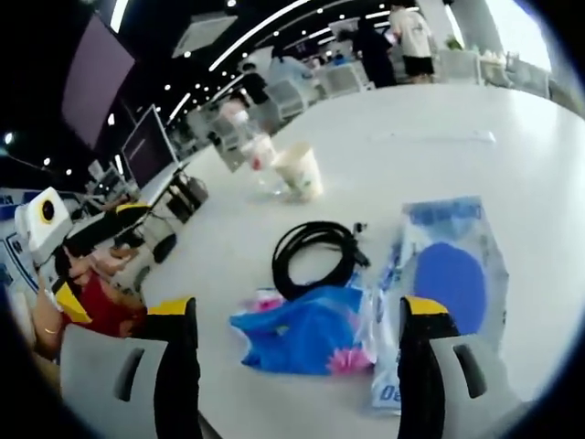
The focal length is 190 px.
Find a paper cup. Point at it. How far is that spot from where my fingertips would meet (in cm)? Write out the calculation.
Where the fingertips would meet: pixel (312, 295), depth ≈ 12.8 cm
Paper cup: pixel (295, 164), depth ≈ 27.1 cm
Ahead = object depth - fingertip depth = 27.1 - 12.8 = 14.3 cm
Right of the fingertips ≈ -1.2 cm
Down from the fingertips ≈ -13.0 cm
Straight-line distance = √(ahead² + right² + down²) = √(14.3² + (-1.2)² + (-13.0)²) = 19.4 cm
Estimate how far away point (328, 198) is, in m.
0.303
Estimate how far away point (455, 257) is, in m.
0.132
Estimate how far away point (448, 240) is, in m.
0.149
